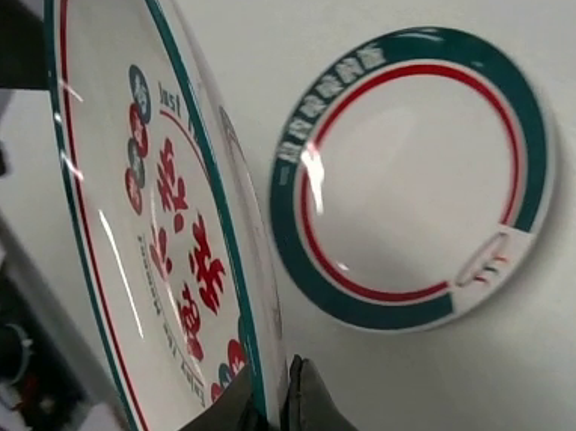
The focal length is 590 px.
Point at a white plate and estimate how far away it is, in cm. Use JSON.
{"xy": [413, 180], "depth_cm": 38.5}
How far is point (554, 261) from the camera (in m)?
0.351
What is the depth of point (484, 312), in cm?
37.2
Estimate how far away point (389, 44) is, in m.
0.390
